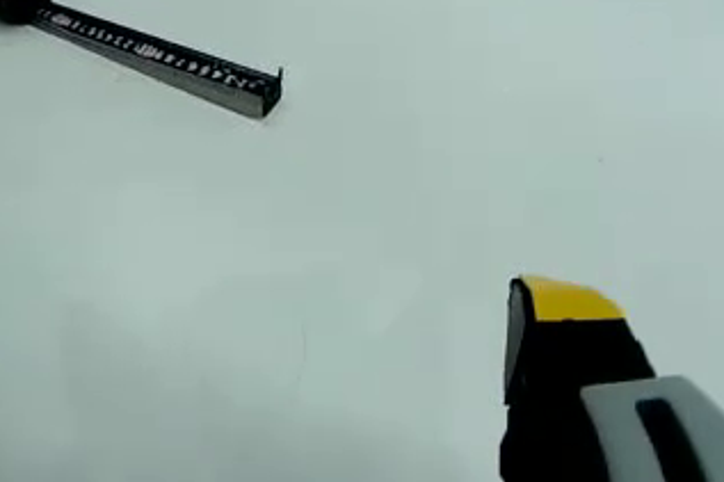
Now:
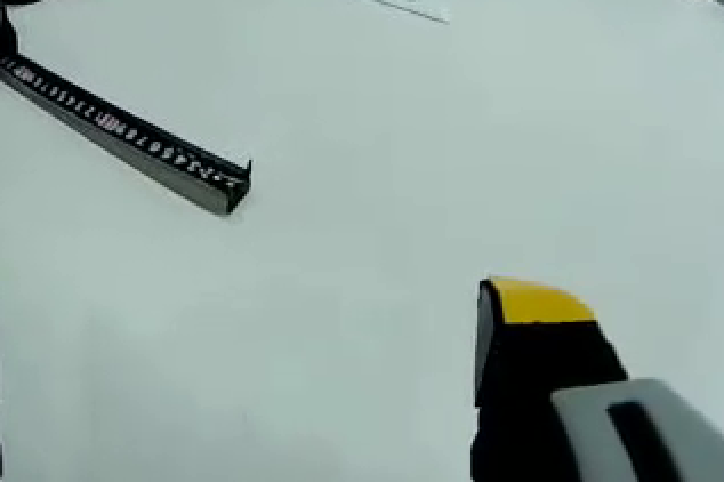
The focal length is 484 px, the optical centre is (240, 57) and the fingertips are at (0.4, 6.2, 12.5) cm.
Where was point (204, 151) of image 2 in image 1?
[238, 66]
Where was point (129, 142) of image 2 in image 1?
[168, 65]
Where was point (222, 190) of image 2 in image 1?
[257, 95]
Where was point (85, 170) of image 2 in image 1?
[123, 97]
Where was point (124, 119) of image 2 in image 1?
[161, 47]
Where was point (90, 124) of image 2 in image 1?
[129, 54]
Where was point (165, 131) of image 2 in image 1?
[201, 53]
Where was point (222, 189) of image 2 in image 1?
[258, 94]
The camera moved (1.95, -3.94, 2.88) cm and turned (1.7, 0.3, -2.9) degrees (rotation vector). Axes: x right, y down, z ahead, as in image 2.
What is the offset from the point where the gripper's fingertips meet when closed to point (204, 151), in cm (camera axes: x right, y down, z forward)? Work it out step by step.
In image 1: (238, 66)
Lens distortion: small
Corrected for the turn = (238, 66) rotated by (-1.7, -0.3, 2.9) degrees = (235, 80)
Disparity in y = 80 - 151 = -71 px
Pixels from centre = 80 - 57 = 23 px
Depth = (focal length * move down - pixels from centre * move ahead) / disparity = (484 * (-3.94) - 23 * 2.88) / (-71) = (-1906.96 - 66.24) / (-71) = -1973.2 / (-71) = 27.8 cm
Right of the camera = (x - centre x) * depth / focal length = (204 - 240) * 27.8 / 484 = -2.1 cm
Down from the camera = (y - centre y) * depth / focal length = (151 - 57) * 27.8 / 484 = 5.4 cm
From the fingertips = (right, down, depth) - fingertips = (-2.1, 5.4, 27.8) - (0.4, 6.2, 12.5) = (-2.5, -0.8, 15.3) cm
Between the fingers? no
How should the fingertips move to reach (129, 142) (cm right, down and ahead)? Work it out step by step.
In image 1: (168, 65)
Lens distortion: small
Corrected for the turn = (168, 65) rotated by (-1.7, -0.3, 2.9) degrees = (165, 76)
Disparity in y = 76 - 142 = -66 px
Pixels from centre = 76 - 57 = 19 px
Depth = (focal length * move down - pixels from centre * move ahead) / disparity = (484 * (-3.94) - 19 * 2.88) / (-66) = (-1906.96 - 54.72) / (-66) = -1961.68 / (-66) = 29.7 cm
Right of the camera ≈ -7.0 cm
Down from the camera ≈ 5.4 cm
From the fingertips = (right, down, depth) - fingertips = (-7.0, 5.4, 29.7) - (0.4, 6.2, 12.5) = (-7.4, -0.8, 17.2) cm
Between the fingers? no
